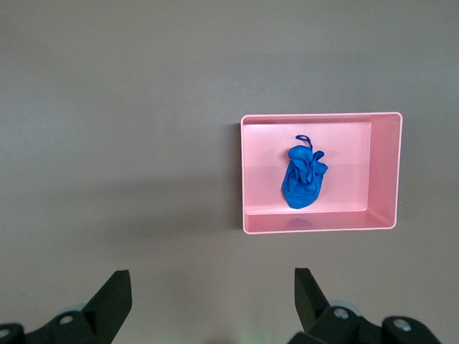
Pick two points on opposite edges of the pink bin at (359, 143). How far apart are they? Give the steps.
Physical size: about 33.0 cm
Edges: (242, 174), (398, 172)
Apparent size = sqrt((398 - 242)^2 + (174 - 172)^2) = 156 px
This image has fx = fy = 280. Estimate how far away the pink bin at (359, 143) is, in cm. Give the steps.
Depth = focal length * physical size / apparent size = 280 * 33.0 / 156 = 59.2 cm
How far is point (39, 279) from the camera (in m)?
0.678
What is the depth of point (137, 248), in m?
0.671
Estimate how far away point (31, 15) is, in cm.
59.1
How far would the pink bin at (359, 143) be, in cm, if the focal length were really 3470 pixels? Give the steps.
Depth = focal length * physical size / apparent size = 3470 * 33.0 / 156 = 734.0 cm
